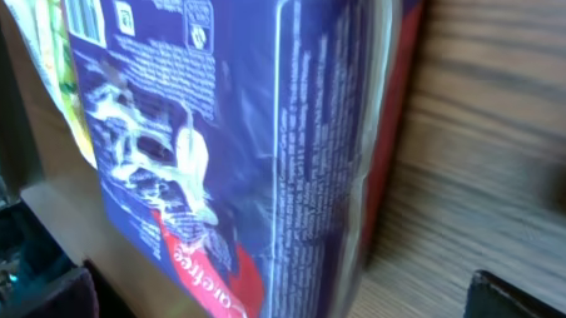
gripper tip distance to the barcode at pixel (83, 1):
4.2 inches
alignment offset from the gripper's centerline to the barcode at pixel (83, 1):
left by 2.5 inches, up by 2.3 inches
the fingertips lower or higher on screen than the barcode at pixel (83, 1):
lower
